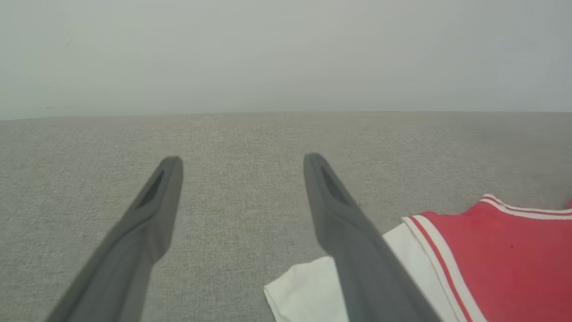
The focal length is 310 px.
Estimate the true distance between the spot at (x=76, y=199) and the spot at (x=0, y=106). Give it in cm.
41.2cm.

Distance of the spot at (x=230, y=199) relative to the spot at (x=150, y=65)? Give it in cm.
34.2cm.

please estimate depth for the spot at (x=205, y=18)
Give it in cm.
45.4cm.

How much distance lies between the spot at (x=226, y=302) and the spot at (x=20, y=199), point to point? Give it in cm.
19.4cm.

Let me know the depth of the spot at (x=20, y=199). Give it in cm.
23.0cm.

